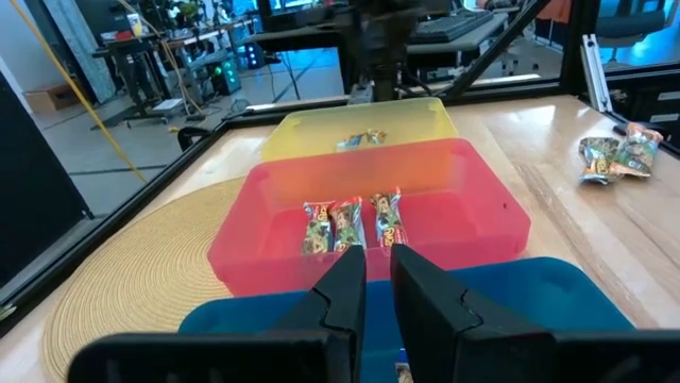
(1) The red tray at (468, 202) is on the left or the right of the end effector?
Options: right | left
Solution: right
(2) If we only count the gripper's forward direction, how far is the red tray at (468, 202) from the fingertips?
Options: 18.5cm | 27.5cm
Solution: 27.5cm
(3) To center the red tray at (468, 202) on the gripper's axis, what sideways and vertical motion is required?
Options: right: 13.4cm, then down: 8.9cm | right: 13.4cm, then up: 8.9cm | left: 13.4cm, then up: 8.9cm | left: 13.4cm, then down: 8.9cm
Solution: right: 13.4cm, then down: 8.9cm
